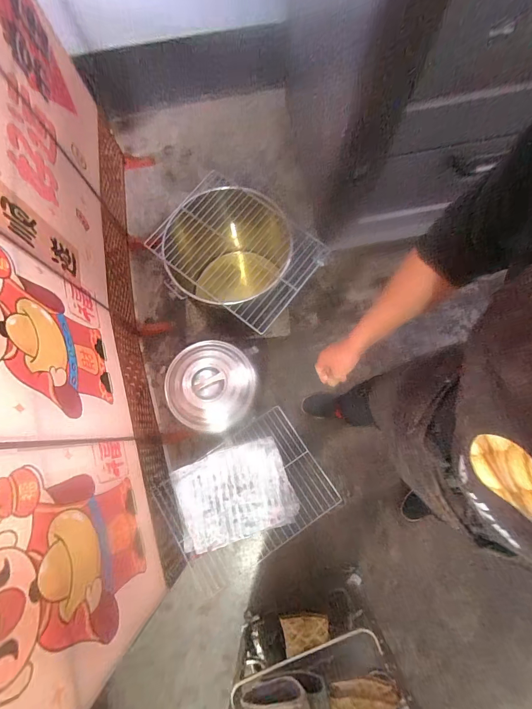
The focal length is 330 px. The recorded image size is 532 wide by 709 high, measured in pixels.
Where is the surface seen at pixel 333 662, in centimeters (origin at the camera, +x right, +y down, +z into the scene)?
(17.1, 78.2, 82.8)

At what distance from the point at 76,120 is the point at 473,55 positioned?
4.598 feet

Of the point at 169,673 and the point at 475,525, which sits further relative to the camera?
the point at 169,673

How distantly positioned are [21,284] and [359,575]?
1.504 metres

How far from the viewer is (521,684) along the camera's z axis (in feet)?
3.892

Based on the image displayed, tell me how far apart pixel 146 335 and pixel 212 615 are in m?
1.217

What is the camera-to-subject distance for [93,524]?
2.587 ft

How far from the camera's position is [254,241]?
119.6 centimetres

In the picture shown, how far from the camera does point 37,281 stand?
2.788 ft

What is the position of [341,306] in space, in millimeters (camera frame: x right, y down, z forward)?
(371, -234, 1595)

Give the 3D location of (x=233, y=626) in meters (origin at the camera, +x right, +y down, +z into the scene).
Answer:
(-0.121, 1.025, 1.231)

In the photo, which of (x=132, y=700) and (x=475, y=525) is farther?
(x=132, y=700)

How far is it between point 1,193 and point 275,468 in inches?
43.60

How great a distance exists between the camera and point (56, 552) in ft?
2.109

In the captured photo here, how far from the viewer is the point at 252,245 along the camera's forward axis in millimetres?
1192

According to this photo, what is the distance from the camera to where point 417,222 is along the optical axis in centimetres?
139.1

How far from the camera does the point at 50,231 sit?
3.169ft

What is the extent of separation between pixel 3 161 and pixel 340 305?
4.296ft

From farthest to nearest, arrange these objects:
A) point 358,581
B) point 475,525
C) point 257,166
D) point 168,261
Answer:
point 257,166 → point 358,581 → point 168,261 → point 475,525

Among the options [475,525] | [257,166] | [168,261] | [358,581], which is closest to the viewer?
[475,525]

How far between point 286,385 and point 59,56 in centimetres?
153.4

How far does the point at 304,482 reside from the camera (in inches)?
45.23
